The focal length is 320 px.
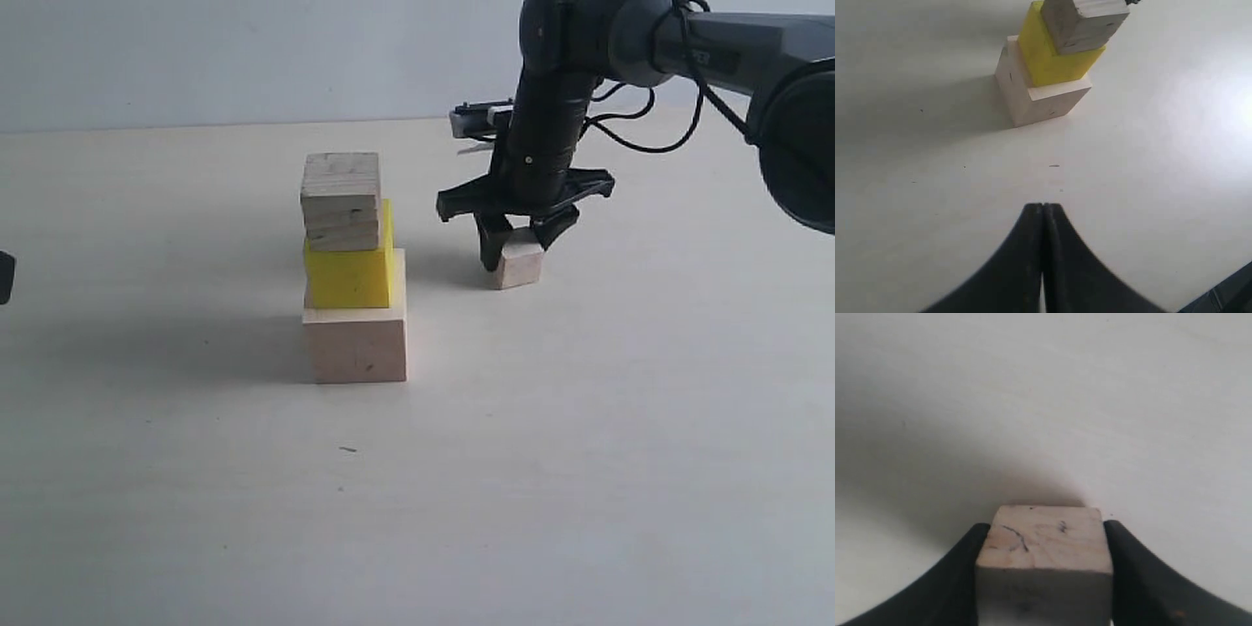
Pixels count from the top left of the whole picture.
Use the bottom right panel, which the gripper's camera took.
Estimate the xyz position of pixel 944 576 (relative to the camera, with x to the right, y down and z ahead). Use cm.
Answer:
(-2.4, 2.9, 7.9)

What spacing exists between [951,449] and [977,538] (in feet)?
0.14

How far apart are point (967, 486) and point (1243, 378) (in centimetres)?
11.0

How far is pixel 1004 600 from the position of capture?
70 millimetres

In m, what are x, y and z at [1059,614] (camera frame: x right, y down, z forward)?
(0.004, 0.034, 0.071)

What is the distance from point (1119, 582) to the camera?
0.293 feet

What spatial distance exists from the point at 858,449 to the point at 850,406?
18 mm

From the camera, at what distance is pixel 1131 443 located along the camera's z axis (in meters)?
0.12

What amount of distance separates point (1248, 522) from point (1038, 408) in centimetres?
9.4

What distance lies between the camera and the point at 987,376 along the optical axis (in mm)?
119

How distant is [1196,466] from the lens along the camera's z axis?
0.12 metres

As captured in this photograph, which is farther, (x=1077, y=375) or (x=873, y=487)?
(x=873, y=487)

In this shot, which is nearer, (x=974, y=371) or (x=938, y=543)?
(x=974, y=371)

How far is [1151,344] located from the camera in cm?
11.0

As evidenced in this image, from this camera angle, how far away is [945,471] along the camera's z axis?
0.436ft

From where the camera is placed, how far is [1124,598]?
8.5 cm

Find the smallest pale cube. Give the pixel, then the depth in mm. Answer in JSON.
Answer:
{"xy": [1041, 538], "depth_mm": 102}
